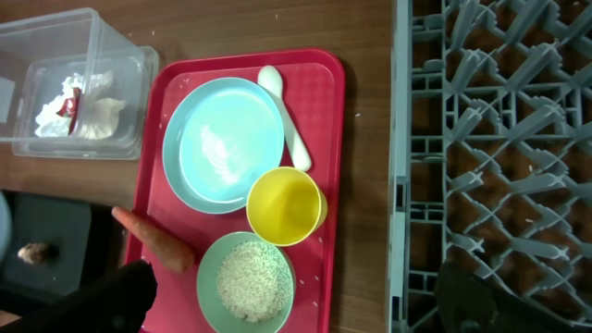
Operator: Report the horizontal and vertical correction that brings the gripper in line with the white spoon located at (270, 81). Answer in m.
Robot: Left by 0.031 m, up by 0.007 m
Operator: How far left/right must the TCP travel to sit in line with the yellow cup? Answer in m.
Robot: Left by 0.008 m
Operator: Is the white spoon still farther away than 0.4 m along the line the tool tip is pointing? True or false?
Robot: False
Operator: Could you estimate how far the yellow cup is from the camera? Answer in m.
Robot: 0.361 m
